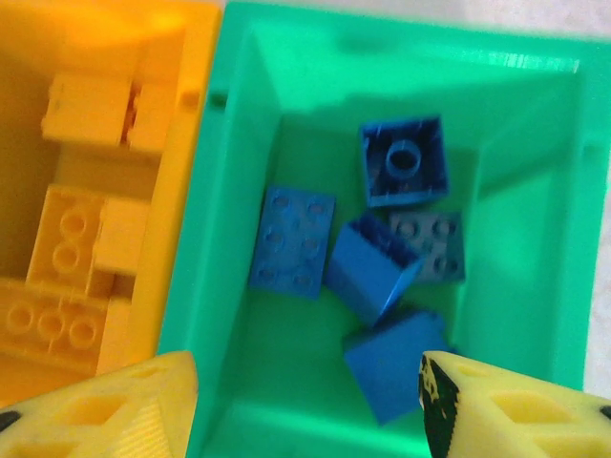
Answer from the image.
What's the camera depth reading for the yellow bin near (177,191)? In inches, please.
Answer:
4.6 in.
Estimate, in the real 3D scene, the distance from the yellow bin near (177,191) to the green bin near (230,191). In inches, please.
Answer:
0.7 in.
The surface at (38,142) — depth? In inches, please.
Answer:
7.5 in.
When you look at this picture and think about how far things are from the camera, which would you say is nearer, the green bin near (230,191) or the surface at (452,325)?
Answer:
The green bin near (230,191).
The surface at (70,54) vs the surface at (493,363): how much deeper into the scene is the first? In inches, please.
Answer:
0.9 in.
Does the gap between the lens and the surface at (442,157) exceed 3 in? Answer yes or no.
Answer:
Yes.
How far is the surface at (582,279) from me, looking through this camera? In inches, please.
Answer:
4.1 in.
what is distance of the surface at (185,186) to the camera
In inches, please.
Answer:
4.7 in.
